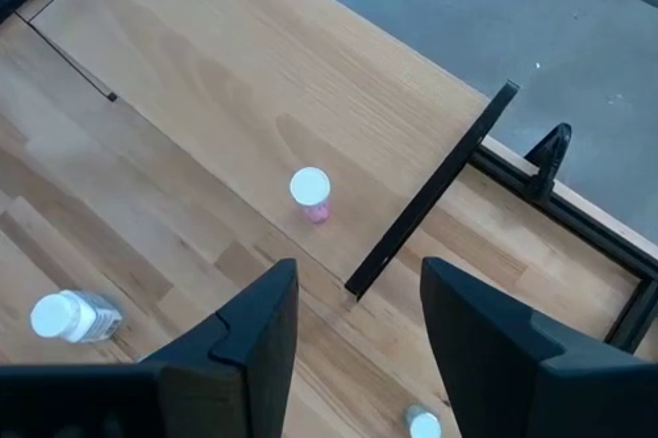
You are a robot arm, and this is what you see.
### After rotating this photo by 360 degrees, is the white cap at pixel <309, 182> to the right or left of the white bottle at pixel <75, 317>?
Right.

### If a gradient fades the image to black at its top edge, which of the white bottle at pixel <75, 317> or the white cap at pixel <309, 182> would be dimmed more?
The white cap.

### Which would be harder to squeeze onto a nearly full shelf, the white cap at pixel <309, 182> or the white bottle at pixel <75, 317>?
The white bottle.

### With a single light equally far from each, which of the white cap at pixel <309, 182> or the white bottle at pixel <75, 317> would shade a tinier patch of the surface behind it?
The white cap.

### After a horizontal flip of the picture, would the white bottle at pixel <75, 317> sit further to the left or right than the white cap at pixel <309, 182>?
Right.

